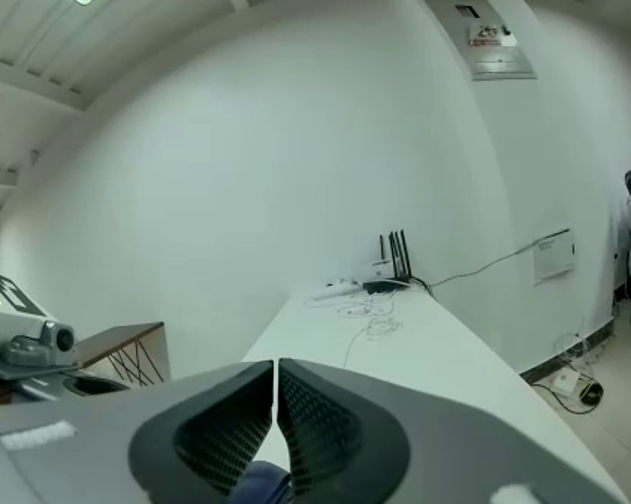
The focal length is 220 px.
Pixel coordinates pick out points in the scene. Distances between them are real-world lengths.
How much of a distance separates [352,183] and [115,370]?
234.5 cm

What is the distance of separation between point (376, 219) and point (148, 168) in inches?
57.55

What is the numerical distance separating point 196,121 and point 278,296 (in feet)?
3.907

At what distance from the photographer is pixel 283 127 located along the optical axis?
1.146 m

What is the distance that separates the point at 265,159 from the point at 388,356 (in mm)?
1101

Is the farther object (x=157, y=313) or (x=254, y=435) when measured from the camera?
(x=157, y=313)

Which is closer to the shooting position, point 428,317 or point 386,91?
point 428,317

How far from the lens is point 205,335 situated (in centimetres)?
129.8

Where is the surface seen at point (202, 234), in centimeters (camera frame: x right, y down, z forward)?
(-66.7, -10.8, 123.2)

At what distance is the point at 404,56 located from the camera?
3.387 feet

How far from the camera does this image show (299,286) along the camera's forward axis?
4.023 ft

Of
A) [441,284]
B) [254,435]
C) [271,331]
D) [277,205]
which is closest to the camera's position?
[254,435]

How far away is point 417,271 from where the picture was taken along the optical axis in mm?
1147

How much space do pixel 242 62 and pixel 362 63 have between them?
0.726 meters

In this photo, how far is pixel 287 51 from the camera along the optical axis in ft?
3.578

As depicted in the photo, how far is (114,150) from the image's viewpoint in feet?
3.948

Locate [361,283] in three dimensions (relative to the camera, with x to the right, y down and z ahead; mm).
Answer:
(211, 143, 1039)

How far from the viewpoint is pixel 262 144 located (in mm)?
1161

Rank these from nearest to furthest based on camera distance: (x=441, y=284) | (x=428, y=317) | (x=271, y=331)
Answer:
(x=428, y=317)
(x=271, y=331)
(x=441, y=284)

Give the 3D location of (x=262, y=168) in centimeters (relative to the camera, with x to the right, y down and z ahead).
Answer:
(-28.3, -46.3, 117.4)

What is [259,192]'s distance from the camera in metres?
1.187

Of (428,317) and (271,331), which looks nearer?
(428,317)

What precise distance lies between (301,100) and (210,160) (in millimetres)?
630
